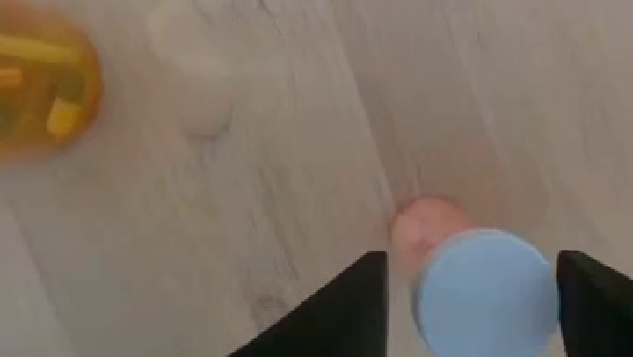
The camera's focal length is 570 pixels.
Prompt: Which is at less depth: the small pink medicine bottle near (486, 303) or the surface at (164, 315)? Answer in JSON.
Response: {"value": "small pink medicine bottle near (486, 303)"}

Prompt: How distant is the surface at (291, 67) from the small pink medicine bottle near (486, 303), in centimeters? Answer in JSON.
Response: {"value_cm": 8.5}

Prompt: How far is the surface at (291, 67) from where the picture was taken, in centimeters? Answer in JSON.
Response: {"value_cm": 15.4}

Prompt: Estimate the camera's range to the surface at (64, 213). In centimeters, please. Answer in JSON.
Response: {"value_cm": 15.9}

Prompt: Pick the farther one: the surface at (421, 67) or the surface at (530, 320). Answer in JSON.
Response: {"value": "surface at (421, 67)"}

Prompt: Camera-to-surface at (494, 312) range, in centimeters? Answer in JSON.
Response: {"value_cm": 9.5}

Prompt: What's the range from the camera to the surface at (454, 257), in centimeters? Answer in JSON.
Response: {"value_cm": 9.5}

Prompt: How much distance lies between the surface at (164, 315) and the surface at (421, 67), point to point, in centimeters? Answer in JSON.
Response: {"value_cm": 9.6}

